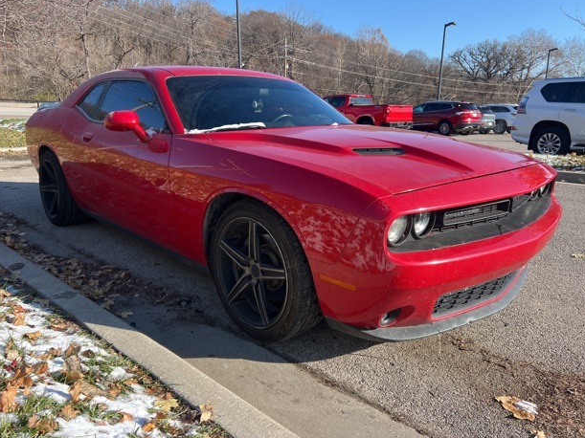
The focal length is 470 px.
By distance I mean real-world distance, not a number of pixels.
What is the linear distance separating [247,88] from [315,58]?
194 ft

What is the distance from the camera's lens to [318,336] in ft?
9.27

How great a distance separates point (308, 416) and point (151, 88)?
2494 mm

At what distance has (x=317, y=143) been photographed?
106 inches

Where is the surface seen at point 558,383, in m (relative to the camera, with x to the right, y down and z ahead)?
(1.33, 0.82, 2.35)

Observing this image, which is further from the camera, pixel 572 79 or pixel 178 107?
pixel 572 79

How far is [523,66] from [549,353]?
263 ft

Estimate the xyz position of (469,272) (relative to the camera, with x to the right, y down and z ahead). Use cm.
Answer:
(82, 24, 216)

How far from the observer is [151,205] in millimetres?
3237

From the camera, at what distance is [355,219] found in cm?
204

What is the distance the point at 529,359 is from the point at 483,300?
0.43m

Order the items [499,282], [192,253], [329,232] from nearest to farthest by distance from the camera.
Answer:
[329,232] < [499,282] < [192,253]

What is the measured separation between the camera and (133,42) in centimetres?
3704

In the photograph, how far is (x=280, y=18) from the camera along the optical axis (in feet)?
176

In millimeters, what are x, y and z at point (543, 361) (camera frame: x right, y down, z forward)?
(1354, 773, 2535)

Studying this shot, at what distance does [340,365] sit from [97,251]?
2638 mm

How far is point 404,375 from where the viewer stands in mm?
2438

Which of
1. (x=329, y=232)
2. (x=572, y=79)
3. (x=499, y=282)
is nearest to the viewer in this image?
(x=329, y=232)

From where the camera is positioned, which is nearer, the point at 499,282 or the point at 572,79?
the point at 499,282

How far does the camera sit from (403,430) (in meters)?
2.04

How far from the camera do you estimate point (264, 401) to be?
2.23 metres

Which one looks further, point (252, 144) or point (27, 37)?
point (27, 37)

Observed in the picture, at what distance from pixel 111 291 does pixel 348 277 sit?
6.65ft
